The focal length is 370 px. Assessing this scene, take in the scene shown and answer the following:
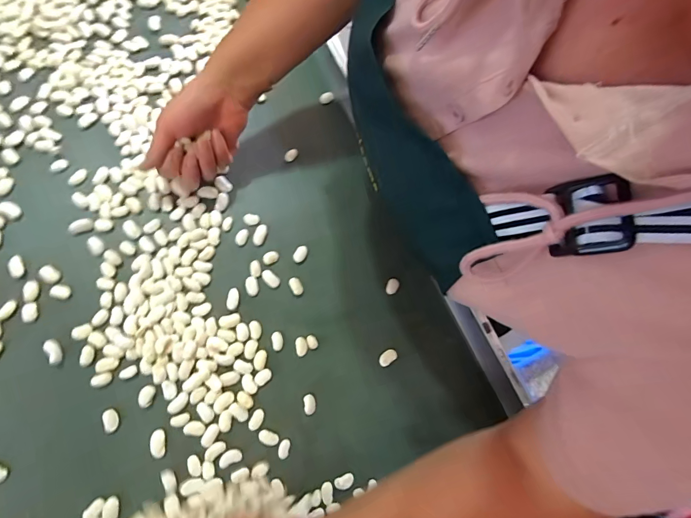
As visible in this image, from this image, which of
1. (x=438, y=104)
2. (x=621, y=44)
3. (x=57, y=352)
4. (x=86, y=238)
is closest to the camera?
(x=621, y=44)

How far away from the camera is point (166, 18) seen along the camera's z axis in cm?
49.6

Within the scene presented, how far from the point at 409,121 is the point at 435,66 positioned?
0.049 meters

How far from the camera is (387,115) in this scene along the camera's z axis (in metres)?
0.305

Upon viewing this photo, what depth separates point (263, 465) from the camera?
1.265 feet

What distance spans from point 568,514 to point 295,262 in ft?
1.096

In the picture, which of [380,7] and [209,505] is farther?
[209,505]

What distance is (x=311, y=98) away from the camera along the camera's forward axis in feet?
1.698

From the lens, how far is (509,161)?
0.231 metres

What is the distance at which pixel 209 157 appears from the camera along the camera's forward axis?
388 millimetres

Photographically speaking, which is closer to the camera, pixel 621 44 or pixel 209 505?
pixel 621 44

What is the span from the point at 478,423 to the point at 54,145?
0.584 m

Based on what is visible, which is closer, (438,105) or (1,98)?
(438,105)

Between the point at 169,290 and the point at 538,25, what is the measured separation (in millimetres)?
387

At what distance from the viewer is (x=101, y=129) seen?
1.422 feet

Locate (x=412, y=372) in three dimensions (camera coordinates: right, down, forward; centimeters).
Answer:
(7.7, 13.5, 44.7)

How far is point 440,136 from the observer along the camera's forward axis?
268 mm

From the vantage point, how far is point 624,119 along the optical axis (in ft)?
0.572

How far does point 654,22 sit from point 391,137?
0.175m

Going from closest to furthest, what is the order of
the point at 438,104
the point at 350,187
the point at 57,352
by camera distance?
the point at 438,104
the point at 57,352
the point at 350,187

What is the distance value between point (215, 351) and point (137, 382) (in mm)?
84

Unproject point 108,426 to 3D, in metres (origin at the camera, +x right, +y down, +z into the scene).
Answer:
(-0.239, 0.168, 0.357)

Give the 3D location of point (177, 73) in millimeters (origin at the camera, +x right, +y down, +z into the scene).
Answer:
(-224, -245, 479)
